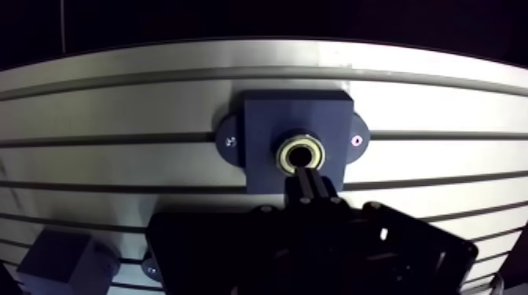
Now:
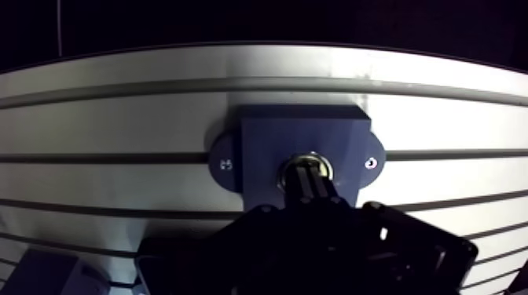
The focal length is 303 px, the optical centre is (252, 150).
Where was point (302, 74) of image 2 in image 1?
[294, 64]
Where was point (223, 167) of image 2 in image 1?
[228, 144]
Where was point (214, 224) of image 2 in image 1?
[219, 198]
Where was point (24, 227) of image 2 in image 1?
[40, 209]
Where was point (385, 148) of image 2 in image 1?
[369, 128]
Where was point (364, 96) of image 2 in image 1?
[348, 82]
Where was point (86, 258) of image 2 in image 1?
[99, 235]
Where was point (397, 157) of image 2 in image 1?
[381, 136]
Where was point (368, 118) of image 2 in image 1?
[351, 100]
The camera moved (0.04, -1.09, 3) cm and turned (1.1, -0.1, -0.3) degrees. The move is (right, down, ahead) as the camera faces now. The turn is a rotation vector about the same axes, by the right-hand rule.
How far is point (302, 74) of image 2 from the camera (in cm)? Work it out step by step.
Match in image 1: (294, 64)
Lens distortion: small
Corrected for the turn = (294, 64) rotated by (-1.1, 0.1, 0.3) degrees = (295, 70)
Shift in x = 295 - 302 = -7 px, too small to triangulate
Estimated depth: about 17.5 cm
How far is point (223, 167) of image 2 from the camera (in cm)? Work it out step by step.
Match in image 1: (228, 144)
Lens distortion: small
Corrected for the turn = (228, 144) rotated by (-1.1, 0.1, 0.3) degrees = (229, 150)
Shift in y = 150 - 167 = -17 px
Pixels from centre = 150 - 150 = 0 px
Depth = (focal length * move down - pixels from centre * move ahead) / shift = (303 * (-1.09) - 0 * 3) / (-17) = (-330.27 - 0) / (-17) = -330.27 / (-17) = 19.4 cm
